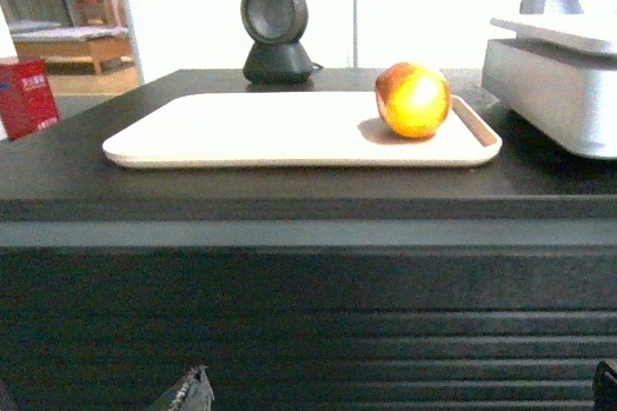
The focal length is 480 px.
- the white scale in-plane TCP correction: 14.7 centimetres to the right and 2.0 centimetres up
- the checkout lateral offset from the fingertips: 1.6 centimetres to the left
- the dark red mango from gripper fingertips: 32.8 centimetres
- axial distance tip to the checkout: 20.3 centimetres
